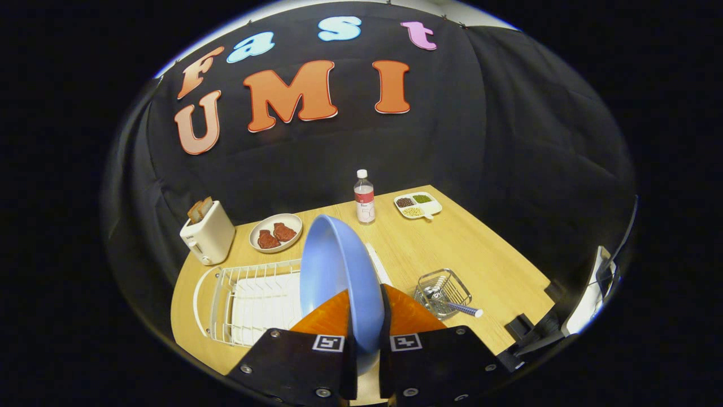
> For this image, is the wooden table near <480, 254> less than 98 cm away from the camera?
Yep
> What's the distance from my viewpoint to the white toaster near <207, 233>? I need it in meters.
0.385 m
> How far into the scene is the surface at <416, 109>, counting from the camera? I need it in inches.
24.5 in
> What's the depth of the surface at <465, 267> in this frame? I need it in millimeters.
384 mm
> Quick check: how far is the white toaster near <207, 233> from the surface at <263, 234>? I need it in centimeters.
19.8 cm
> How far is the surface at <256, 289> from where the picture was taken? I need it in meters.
0.362 m
